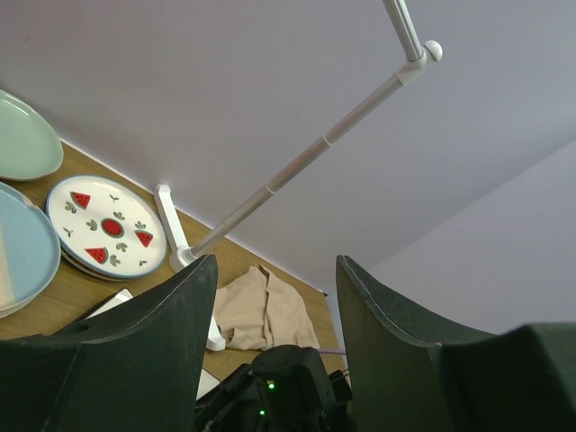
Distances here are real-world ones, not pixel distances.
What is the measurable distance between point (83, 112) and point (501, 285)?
98.6 centimetres

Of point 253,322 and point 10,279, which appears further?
point 253,322

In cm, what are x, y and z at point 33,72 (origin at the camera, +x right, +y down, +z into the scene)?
(-42.5, -24.5, 57.7)

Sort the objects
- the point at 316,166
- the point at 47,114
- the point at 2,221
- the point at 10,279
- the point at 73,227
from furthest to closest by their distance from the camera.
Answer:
the point at 316,166 > the point at 47,114 > the point at 73,227 > the point at 2,221 > the point at 10,279

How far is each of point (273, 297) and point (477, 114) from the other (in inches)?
24.49

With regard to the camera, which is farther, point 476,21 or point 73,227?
point 476,21

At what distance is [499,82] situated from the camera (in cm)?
74.3

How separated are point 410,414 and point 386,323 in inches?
0.74

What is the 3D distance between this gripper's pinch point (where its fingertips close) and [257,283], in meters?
0.659

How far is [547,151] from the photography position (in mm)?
906

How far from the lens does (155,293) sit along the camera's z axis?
10.0 centimetres

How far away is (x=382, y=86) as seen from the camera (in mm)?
494

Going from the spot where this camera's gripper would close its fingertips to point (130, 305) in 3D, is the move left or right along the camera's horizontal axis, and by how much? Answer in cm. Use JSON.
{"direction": "left", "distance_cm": 3.6}

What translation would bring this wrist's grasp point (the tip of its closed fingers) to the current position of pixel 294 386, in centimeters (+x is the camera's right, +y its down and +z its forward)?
(1.1, 14.5, 19.5)

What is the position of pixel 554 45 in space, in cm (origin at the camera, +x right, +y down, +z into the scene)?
(53.8, -35.5, 70.9)

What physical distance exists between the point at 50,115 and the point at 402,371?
0.752 meters

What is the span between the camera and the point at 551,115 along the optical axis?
0.828 meters

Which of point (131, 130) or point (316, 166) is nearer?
point (131, 130)

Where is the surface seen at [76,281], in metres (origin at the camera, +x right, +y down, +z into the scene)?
(-0.311, 0.089, 0.508)

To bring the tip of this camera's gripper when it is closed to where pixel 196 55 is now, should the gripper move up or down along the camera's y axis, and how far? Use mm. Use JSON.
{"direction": "up", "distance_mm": 304}

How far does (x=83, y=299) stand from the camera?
49.9 cm

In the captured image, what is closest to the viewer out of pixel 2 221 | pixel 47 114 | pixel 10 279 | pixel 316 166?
pixel 10 279

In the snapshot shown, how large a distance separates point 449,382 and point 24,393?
0.059 meters

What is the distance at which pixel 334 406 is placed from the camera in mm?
371

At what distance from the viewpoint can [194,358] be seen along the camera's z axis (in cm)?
11.5

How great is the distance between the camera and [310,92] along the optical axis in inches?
27.07

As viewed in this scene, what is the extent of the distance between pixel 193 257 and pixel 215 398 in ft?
1.016
